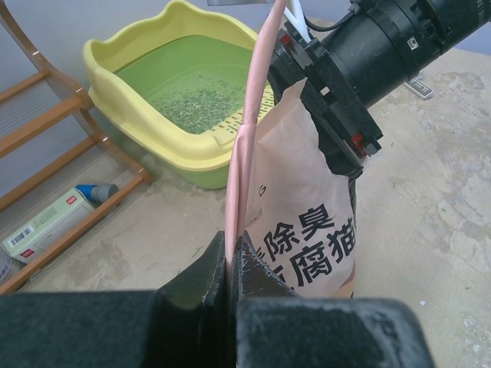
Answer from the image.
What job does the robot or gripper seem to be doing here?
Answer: It seems to be handling a pink bag of cat litter near a litter tray, perhaps to open it or pour it out.
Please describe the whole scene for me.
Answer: A pink bag with black Chinese lettering stands in the middle, with a black gripper at its upper right and dark fingers at the bottom edge of the view. Behind it is a yellow tray with a green inside, resting on a pale, worn floor. A brown slatted rack stands on the left, with a carton and a few other items by it.
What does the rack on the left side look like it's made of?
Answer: The rack looks like it's made of brown wood.
What's the forward offset of the box at pixel [146, 115] from the fingertips along the tool axis in millimeters? Leave out the unit.
Answer: 266
left or right to line up w/ the box at pixel [146, 115]?
Answer: left
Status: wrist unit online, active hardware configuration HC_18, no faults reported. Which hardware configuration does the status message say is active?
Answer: The active hardware configuration is HC_18.
